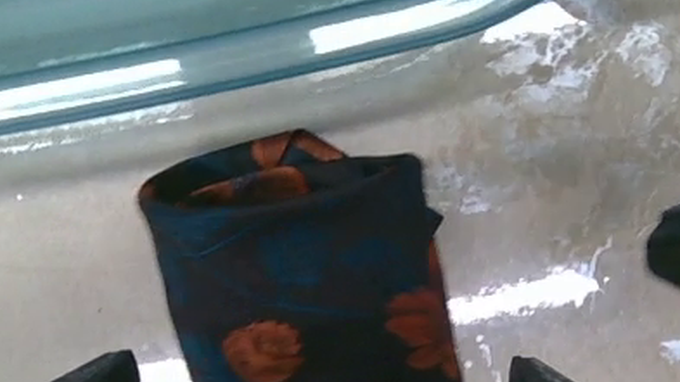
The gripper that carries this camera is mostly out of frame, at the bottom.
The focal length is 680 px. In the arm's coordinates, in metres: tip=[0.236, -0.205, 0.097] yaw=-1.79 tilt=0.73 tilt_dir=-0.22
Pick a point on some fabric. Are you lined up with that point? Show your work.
Fabric: at (298, 254)
Going straight down, the gripper lands at: (324, 344)
Error right in the picture ≈ -0.005 m
Error up in the picture ≈ 0.023 m
Picture right, in the arm's axes = (cos(yaw), sin(yaw)) = (cos(-1.79), sin(-1.79)) = (-0.217, -0.976)
Picture up, in the arm's axes = (-sin(yaw), cos(yaw)) = (0.976, -0.217)
Move = error right × picture right + error up × picture up = -0.005 × (-0.217, -0.976) + 0.023 × (0.976, -0.217) = (0.024, 0.000) m
New position = tip + move = (0.236, -0.205) + (0.024, 0.000) = (0.260, -0.205) m
Length of the move = √(0.024² + 0.000²) = 0.024 m
Lined up (within 0.02 m)? 0.024 ≥ 0.02, so no
